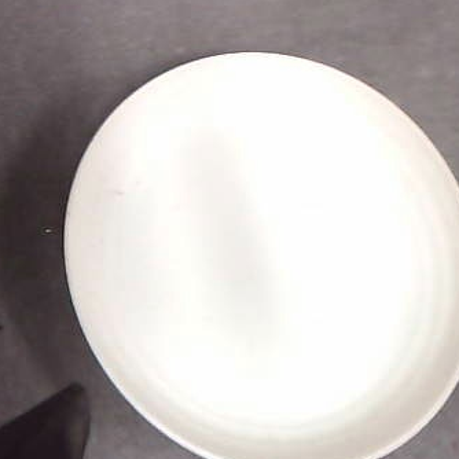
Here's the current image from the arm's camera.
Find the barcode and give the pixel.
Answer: This photo doesn't show any barcode.
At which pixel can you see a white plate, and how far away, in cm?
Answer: (271,249), 31.6 centimeters
